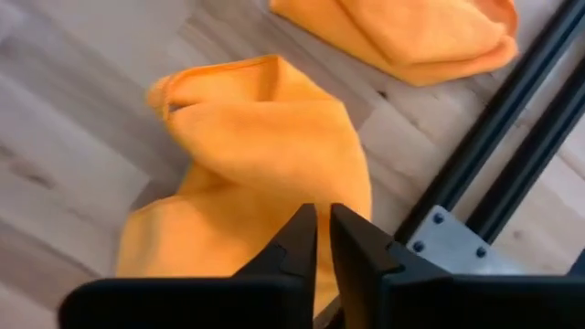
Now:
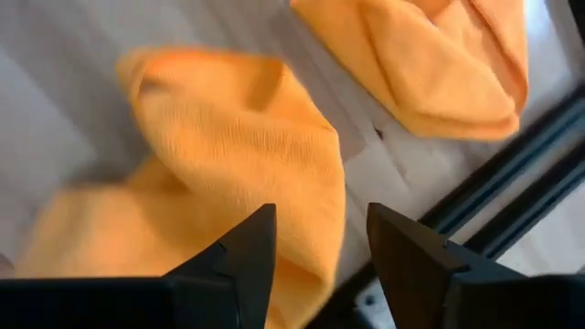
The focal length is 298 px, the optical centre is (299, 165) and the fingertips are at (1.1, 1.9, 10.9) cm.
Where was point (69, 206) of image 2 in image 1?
[139, 226]
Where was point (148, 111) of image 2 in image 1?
[181, 125]
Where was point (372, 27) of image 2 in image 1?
[344, 1]
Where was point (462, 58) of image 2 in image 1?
[437, 0]
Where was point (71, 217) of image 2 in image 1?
[145, 232]
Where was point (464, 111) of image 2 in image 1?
[455, 48]
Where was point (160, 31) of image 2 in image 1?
[172, 60]
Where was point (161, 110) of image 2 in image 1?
[191, 121]
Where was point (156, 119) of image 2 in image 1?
[189, 130]
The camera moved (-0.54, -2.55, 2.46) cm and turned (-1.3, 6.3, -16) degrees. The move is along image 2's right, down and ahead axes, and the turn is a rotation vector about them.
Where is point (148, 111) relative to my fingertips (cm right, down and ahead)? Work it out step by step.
Match in image 1: (181, 125)
Lens distortion: small
With the camera's turn undone = (181, 125) rotated by (1.3, -6.3, 16) degrees = (159, 79)
Parallax in y = 79 - 111 = -32 px
Pixels from centre = 79 - 165 = -86 px
Depth = (focal length * move down - pixels from centre * move ahead) / parallax = (298 * (-2.55) - (-86) * 2.46) / (-32) = (-759.9 - (-211.56)) / (-32) = -548.34 / (-32) = 17.1 cm
Right of the camera: about -8.8 cm
Down from the camera: about -3.2 cm
From the fingertips = (right, down, depth) - fingertips = (-8.8, -3.2, 17.1) - (1.1, 1.9, 10.9) = (-9.9, -5.1, 6.2) cm
If I closed now, would that point be between the fingertips? no
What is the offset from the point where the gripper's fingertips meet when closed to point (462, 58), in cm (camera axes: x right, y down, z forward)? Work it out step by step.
Match in image 1: (437, 0)
Lens distortion: small
With the camera's turn undone = (437, 0) rotated by (1.3, -6.3, 16) degrees = (439, 38)
Parallax in x = 439 - 462 = -23 px
Pixels from centre = 439 - 299 = 140 px
Depth = (focal length * move right - pixels from centre * move ahead) / parallax = (298 * (-0.54) - 140 * 2.46) / (-23) = (-160.92 - 344.4) / (-23) = -505.32 / (-23) = 22.0 cm
Right of the camera: about 12.2 cm
Down from the camera: about -8.0 cm
From the fingertips = (right, down, depth) - fingertips = (12.2, -8.0, 22.0) - (1.1, 1.9, 10.9) = (11.1, -9.9, 11.1) cm
If I closed now, would that point be between the fingertips? no
